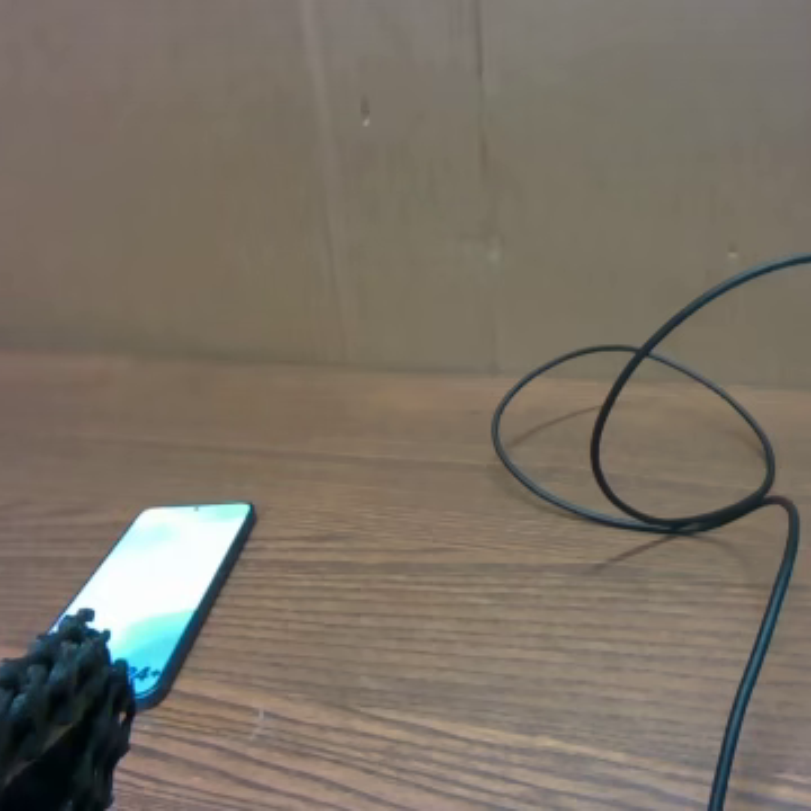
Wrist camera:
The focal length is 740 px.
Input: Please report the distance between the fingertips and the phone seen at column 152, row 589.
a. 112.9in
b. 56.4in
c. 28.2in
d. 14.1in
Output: d. 14.1in
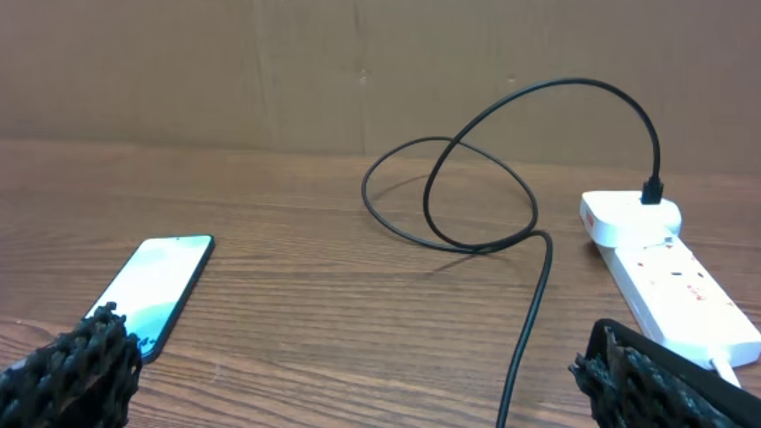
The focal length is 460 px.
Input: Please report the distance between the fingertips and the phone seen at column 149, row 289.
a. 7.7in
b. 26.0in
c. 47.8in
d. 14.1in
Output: d. 14.1in
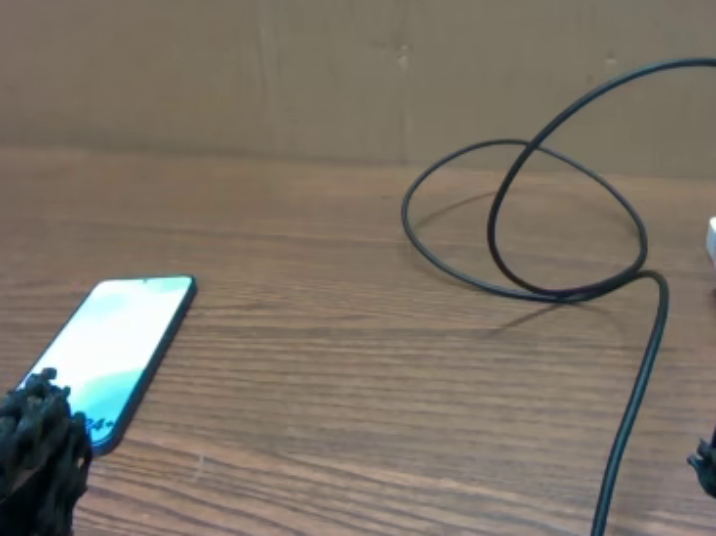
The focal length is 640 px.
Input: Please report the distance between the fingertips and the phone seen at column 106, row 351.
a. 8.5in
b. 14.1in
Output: b. 14.1in
